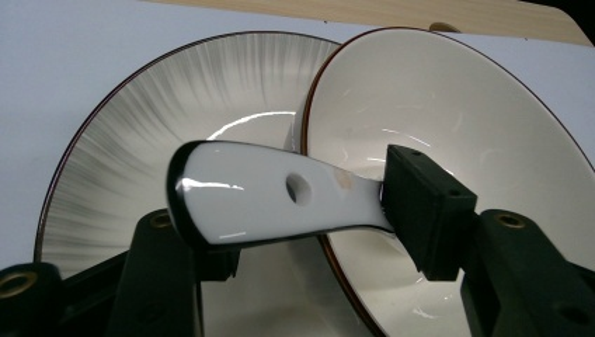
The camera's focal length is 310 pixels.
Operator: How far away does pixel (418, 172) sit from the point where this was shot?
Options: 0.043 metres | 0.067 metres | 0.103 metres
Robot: 0.067 metres
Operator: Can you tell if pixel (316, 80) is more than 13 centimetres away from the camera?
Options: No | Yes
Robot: No
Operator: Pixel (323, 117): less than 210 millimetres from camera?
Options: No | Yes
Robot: Yes
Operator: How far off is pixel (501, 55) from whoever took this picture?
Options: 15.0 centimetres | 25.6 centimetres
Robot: 25.6 centimetres
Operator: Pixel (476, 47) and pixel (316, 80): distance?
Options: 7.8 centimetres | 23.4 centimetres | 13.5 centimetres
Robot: 23.4 centimetres
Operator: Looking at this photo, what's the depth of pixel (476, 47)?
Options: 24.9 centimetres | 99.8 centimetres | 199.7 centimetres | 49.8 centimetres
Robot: 24.9 centimetres
